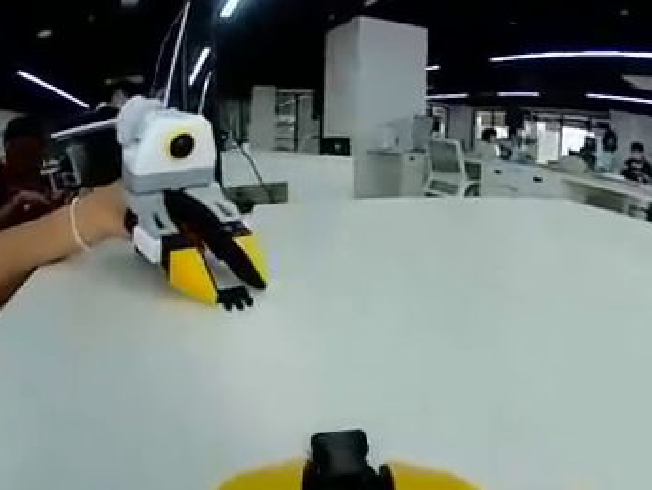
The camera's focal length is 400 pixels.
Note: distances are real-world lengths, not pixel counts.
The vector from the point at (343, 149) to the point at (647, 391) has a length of 4.93 m.
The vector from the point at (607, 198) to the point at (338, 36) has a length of 4.01 m.
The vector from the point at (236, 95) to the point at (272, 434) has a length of 5.84 m.
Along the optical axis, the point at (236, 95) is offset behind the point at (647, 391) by 5.22 m.
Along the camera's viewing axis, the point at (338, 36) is 4.88 m out.
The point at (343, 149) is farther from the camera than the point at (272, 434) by 4.77 m.
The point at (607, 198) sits 2.31 m from the camera.
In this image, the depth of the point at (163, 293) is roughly 0.28 m.
